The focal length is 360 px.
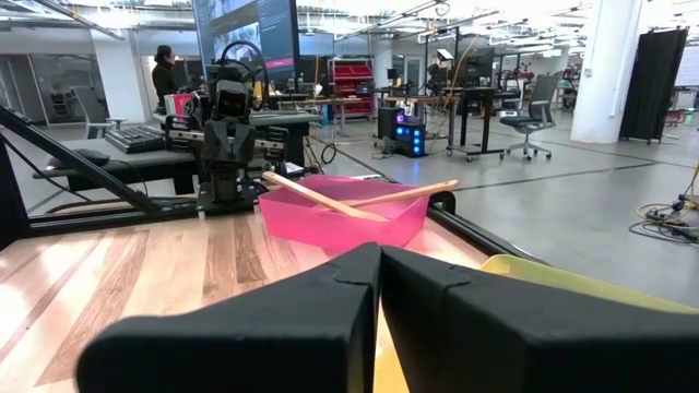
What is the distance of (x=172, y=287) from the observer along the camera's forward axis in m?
0.462

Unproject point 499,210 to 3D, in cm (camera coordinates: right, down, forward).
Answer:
(133.1, 10.5, 314.8)

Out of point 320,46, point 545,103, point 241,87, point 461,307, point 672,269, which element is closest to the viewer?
point 461,307

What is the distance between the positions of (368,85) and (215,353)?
5.841 m

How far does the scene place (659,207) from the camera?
301.1 centimetres

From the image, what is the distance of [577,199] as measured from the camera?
132.78 inches

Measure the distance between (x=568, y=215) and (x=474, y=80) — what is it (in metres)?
2.390

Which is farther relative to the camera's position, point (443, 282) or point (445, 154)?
point (445, 154)

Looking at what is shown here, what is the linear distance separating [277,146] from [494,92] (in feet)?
15.448

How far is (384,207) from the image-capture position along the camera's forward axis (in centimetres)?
65.7

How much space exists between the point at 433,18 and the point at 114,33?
15.057 ft

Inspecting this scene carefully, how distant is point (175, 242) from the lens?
59.6 cm

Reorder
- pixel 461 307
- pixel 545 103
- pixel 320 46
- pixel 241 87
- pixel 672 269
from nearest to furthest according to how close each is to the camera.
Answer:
pixel 461 307, pixel 241 87, pixel 672 269, pixel 545 103, pixel 320 46

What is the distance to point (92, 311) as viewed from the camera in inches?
16.36

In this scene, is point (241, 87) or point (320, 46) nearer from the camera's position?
point (241, 87)

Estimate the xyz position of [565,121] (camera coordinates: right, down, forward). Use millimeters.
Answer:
(3718, -1323, 6092)

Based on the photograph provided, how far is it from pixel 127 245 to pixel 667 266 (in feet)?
9.336

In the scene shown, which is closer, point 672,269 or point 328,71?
point 672,269

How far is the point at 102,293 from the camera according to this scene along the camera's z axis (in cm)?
45.4

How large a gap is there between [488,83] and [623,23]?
237.1cm

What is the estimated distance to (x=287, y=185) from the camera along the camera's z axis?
0.660m

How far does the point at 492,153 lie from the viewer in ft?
16.982

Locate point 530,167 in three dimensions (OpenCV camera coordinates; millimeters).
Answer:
(2290, -391, 4492)
